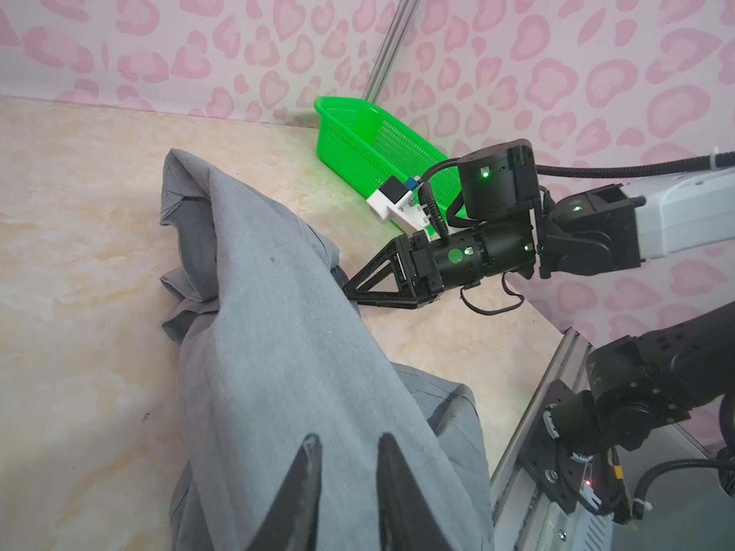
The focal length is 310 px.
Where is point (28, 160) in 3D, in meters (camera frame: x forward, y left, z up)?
(0.333, 0.397, 0.125)

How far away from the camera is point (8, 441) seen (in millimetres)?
189

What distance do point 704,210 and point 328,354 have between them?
0.998ft

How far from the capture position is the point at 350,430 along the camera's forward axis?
0.619ft

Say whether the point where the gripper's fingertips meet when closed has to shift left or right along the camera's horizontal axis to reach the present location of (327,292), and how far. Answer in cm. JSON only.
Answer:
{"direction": "left", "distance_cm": 2.5}

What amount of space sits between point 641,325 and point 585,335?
0.091m

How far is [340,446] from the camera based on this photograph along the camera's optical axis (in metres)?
0.179

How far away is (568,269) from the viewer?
0.296 metres

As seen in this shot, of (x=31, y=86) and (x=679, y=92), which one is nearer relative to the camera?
(x=31, y=86)

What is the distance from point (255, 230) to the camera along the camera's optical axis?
0.790 feet

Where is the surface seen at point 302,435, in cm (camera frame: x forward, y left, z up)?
(17.0, 3.7, -8.4)

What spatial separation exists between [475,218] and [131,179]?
432mm

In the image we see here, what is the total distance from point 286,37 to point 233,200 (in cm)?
54.6

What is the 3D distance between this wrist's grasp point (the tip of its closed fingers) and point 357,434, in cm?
10.4

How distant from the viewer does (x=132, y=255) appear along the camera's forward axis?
31.8cm

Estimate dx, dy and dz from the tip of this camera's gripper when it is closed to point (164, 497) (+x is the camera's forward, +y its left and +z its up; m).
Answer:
(0.116, 0.138, -0.098)

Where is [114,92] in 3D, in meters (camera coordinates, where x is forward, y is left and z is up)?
(0.481, 0.418, 0.283)

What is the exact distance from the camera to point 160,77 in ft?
1.680

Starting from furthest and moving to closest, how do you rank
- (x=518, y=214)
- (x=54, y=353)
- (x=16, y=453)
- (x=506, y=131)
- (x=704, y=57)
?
1. (x=506, y=131)
2. (x=704, y=57)
3. (x=518, y=214)
4. (x=54, y=353)
5. (x=16, y=453)

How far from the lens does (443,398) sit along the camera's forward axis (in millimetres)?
381

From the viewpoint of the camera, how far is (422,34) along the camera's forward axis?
0.760 metres

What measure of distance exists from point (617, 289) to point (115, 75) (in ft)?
3.164

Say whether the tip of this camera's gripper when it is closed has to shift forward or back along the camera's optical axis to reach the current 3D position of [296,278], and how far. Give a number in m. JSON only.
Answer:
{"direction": "forward", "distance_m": 0.143}

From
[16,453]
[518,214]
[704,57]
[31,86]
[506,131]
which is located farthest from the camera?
[506,131]

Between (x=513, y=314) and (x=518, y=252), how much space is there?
0.321 meters

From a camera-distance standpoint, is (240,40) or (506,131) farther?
(506,131)

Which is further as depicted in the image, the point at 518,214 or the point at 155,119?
the point at 155,119
